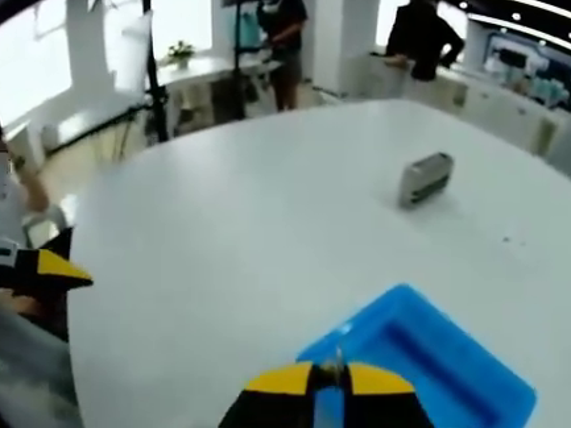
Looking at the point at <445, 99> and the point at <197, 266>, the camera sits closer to the point at <197, 266>.
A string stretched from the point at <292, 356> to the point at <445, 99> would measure 3.44 m.
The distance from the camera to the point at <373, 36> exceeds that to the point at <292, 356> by 3.01 m.
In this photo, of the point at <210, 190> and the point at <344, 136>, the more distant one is the point at <344, 136>.
